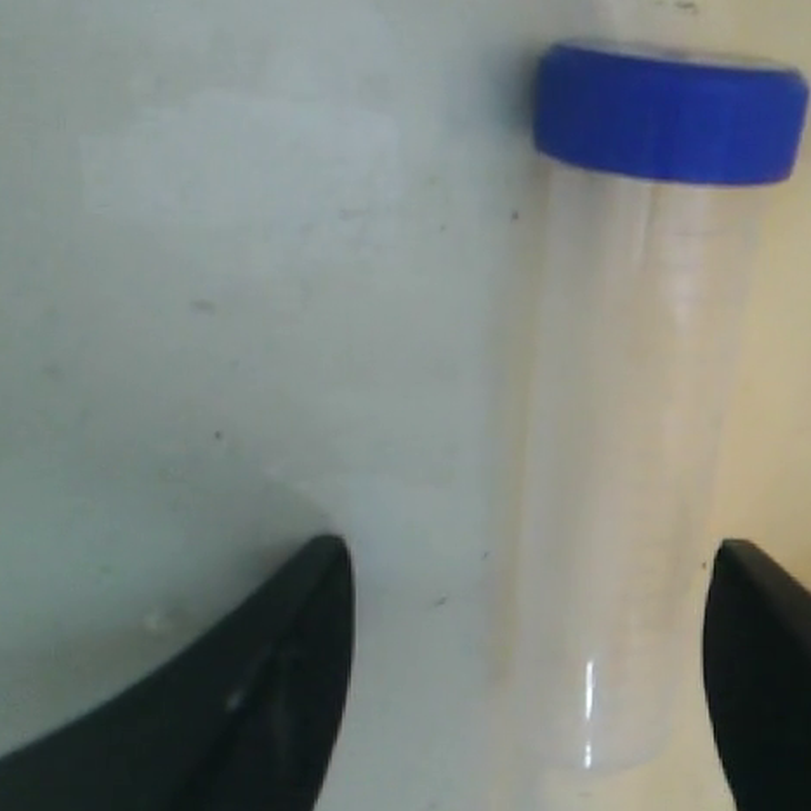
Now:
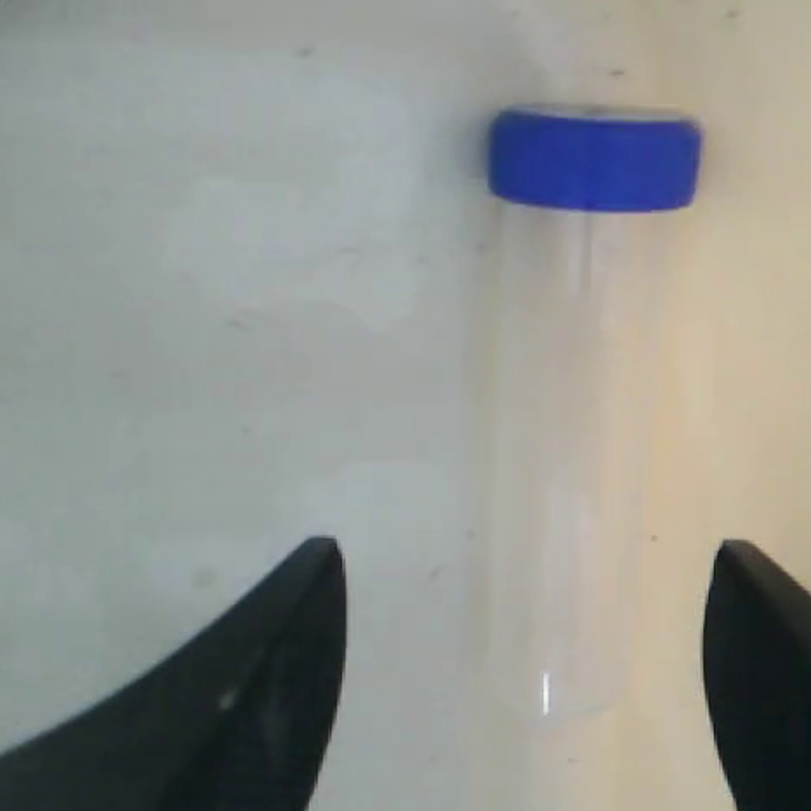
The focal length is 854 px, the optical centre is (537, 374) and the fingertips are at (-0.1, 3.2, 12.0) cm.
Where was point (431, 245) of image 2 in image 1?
[453, 211]
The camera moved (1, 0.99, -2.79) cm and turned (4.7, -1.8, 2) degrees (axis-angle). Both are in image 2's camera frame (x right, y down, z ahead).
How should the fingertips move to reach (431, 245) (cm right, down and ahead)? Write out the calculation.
Same point in image 1: (453, 211)
Lens distortion: small
With the camera's turn undone = (453, 211) rotated by (-4.7, 1.8, -2) degrees = (477, 285)
Shift in x = 477 − 431 = 46 px
Pixels from centre = 477 − 537 = -60 px
Depth = (focal length × move right − pixels from centre × move ahead) / shift = (854 × 1 − (-60) × (-2.79)) / 46 = (854 − 167.4) / 46 = 686.6 / 46 = 14.9 cm
Right of the camera = (x − centre x) × depth / focal length = (431 − 537) × 14.9 / 854 = -1.8 cm
Down from the camera = (y − centre y) × depth / focal length = (245 − 374) × 14.9 / 854 = -2.3 cm
Offset = (right, down, depth) − fingertips = (-1.8, -2.3, 14.9) − (-0.1, 3.2, 12.0) = (-1.7, -5.5, 2.9) cm
Is that point where the fingertips would close? no
